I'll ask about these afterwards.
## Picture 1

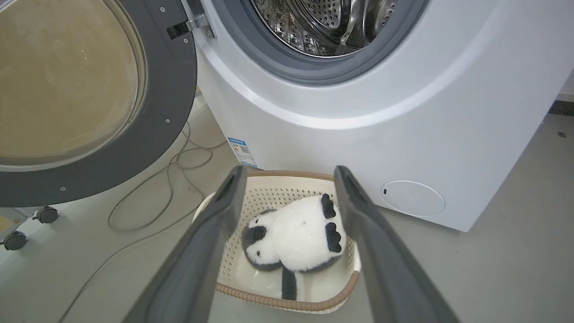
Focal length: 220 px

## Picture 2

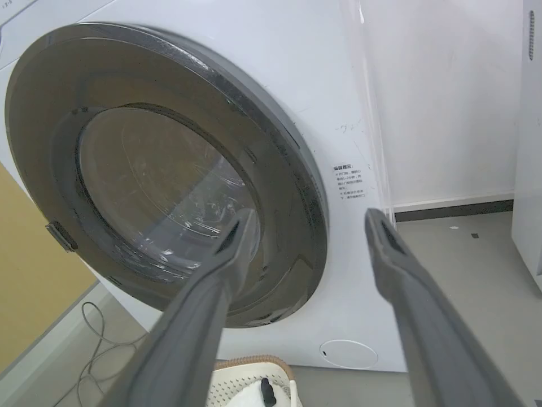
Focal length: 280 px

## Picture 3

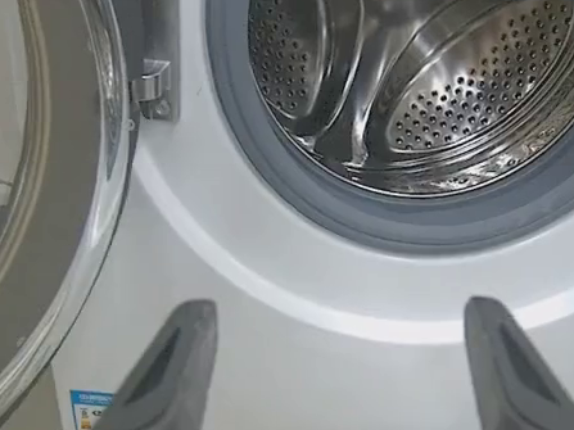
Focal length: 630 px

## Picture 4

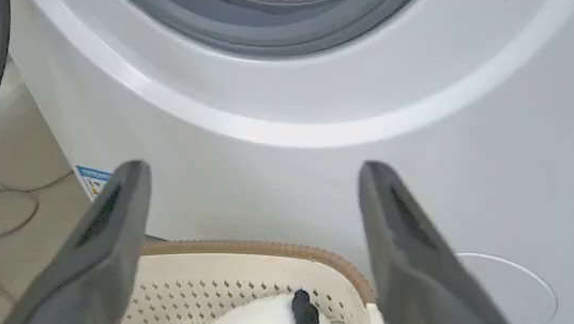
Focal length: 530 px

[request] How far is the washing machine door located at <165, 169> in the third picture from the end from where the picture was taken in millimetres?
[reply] The washing machine door located at <165, 169> in the third picture from the end sits about 469 mm away.
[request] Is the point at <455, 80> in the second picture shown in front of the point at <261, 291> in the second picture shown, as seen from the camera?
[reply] Nope.
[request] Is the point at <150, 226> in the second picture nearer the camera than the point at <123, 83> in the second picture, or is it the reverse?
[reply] The point at <123, 83> in the second picture is the nearer one.
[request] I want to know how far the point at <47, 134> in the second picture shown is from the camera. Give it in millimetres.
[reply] Its depth is about 415 mm.
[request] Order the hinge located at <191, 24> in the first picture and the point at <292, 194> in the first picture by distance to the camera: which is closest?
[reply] The hinge located at <191, 24> in the first picture is nearer the lens.
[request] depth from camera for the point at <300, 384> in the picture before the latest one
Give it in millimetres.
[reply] I'd say 566 mm.
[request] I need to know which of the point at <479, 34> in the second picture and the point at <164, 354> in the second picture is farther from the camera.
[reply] Probably the point at <479, 34> in the second picture.
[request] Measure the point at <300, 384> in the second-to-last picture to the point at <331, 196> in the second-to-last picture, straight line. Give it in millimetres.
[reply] Close to 183 mm.
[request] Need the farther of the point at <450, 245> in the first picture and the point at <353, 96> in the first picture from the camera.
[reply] I'd go with the point at <450, 245> in the first picture.
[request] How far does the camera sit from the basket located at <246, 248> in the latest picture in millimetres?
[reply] 499 mm or so.
